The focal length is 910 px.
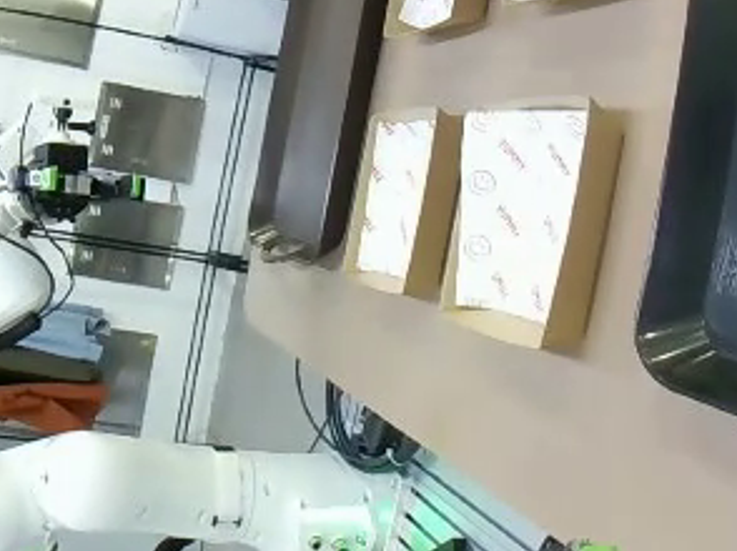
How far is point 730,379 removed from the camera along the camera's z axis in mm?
376

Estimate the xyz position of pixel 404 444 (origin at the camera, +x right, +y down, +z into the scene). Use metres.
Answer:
(0.041, 0.184, 0.979)

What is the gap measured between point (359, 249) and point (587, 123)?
36.1 centimetres

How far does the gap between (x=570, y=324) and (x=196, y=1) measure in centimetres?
397.2

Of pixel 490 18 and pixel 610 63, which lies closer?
pixel 610 63

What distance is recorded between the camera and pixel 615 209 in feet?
1.631

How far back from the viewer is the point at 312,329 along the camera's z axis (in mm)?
915

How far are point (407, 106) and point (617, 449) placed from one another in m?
0.415

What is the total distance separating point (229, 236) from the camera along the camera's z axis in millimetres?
4316

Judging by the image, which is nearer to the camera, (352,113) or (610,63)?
(610,63)

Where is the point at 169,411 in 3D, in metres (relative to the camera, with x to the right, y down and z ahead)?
(-0.952, 0.653, 4.252)

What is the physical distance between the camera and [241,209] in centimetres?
433.0

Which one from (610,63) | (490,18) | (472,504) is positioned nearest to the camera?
(610,63)

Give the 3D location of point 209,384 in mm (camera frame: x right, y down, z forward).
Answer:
(-766, 525, 4320)

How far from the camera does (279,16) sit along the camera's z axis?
4.257 metres

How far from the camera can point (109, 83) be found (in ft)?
13.318

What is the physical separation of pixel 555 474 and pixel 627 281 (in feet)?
0.390

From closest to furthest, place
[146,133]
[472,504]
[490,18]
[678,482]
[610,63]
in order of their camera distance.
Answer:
[678,482] → [610,63] → [490,18] → [472,504] → [146,133]

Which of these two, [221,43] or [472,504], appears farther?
[221,43]

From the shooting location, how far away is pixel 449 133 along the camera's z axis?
668 mm

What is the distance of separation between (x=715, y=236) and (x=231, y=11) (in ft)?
13.322

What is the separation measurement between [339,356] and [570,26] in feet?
1.287

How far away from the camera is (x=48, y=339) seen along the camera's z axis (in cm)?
400.6
